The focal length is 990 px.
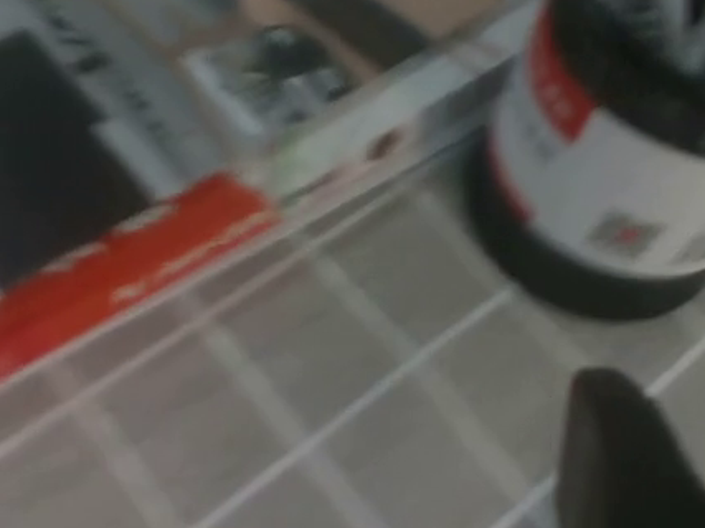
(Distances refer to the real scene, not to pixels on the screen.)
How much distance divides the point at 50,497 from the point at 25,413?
0.078 feet

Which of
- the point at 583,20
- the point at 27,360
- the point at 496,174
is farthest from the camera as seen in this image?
the point at 496,174

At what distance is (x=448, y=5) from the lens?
323 mm

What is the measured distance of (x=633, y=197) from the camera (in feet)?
0.831

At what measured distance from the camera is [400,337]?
0.937ft

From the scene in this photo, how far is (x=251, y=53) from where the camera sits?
30.2cm

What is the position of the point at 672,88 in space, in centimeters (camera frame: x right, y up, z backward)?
(7.1, 3.9, -22.7)

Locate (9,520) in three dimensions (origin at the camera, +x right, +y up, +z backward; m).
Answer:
(-0.084, -0.063, -0.243)

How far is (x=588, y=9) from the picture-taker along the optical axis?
23.0 cm

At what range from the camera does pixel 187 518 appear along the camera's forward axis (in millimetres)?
250

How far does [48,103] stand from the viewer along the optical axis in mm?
283

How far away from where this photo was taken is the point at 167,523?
0.248 metres

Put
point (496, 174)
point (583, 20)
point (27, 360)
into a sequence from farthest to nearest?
point (496, 174)
point (27, 360)
point (583, 20)

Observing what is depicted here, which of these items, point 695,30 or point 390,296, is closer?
point 695,30

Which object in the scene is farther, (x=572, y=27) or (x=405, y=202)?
(x=405, y=202)

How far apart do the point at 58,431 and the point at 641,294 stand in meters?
0.164

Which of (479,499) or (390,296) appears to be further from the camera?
(390,296)

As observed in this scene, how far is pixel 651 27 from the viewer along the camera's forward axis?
0.221 meters

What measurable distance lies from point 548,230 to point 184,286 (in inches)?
4.06

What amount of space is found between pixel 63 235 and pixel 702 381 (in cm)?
18.4

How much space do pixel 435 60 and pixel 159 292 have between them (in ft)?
0.373

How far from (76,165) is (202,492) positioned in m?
0.096

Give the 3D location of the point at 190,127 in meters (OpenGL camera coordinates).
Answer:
(-0.047, 0.039, -0.285)
